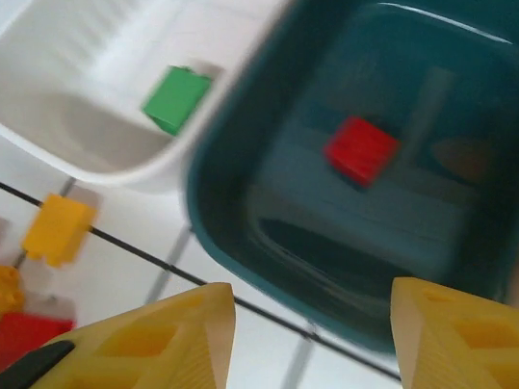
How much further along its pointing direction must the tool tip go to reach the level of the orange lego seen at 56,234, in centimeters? 12.9 cm
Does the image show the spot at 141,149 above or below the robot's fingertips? above
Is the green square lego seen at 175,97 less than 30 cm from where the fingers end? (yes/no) yes
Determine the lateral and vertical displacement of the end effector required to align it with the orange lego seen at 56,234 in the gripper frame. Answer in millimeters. left: 163 mm, down: 79 mm
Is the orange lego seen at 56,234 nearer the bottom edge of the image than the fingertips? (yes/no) no
